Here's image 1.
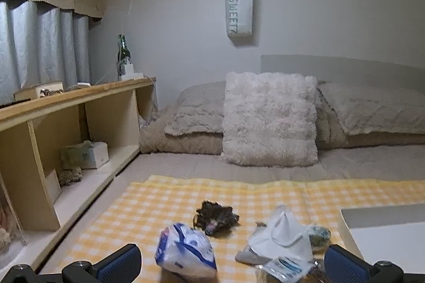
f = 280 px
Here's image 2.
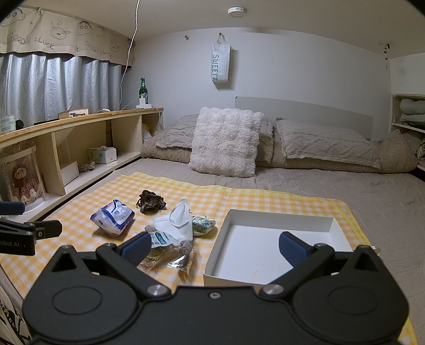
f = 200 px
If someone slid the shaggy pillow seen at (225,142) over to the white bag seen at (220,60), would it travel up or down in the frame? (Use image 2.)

Up.

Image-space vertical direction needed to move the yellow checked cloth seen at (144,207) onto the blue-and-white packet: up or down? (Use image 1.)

Down.

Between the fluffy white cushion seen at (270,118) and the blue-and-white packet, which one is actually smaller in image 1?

The blue-and-white packet.

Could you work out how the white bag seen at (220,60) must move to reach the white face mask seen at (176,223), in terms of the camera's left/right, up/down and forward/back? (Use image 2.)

13.5cm to the left / 94.6cm down / 62.3cm back.

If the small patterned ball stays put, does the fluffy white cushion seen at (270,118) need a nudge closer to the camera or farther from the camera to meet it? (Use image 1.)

Closer.

